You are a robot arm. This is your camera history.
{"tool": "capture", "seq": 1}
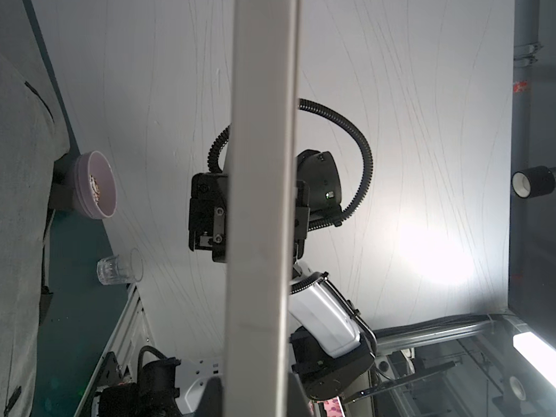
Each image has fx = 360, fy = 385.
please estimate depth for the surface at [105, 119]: Looks like 70.9 cm.
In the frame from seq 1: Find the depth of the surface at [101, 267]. Around 65.8 cm.
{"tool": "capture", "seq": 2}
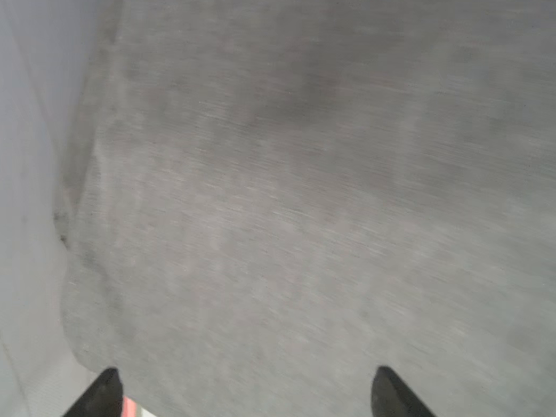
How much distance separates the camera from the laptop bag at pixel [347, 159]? It's 14.0 cm away.
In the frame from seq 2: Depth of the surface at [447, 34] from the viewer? Roughly 12.0 cm from the viewpoint.
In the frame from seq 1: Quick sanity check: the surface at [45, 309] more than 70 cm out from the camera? no
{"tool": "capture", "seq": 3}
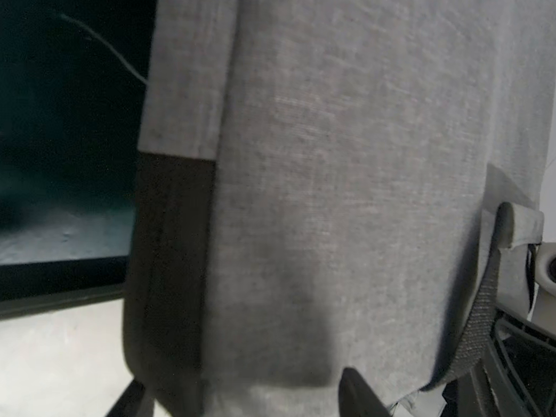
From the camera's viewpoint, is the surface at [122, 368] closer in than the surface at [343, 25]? no
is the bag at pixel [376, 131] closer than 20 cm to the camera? yes
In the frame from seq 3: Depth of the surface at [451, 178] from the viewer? About 13.4 cm.
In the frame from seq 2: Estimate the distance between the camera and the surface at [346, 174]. The depth is 14.1 cm.
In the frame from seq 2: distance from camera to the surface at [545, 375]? The surface at [545, 375] sits about 13.3 cm away.
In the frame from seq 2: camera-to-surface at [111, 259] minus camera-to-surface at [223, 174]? That's about 4.4 cm.
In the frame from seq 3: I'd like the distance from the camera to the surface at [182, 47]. That's 6.2 cm.
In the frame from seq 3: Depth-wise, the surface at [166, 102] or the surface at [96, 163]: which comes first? The surface at [166, 102] is closer to the camera.
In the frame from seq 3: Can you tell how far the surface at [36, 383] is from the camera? The depth is 10.4 cm.
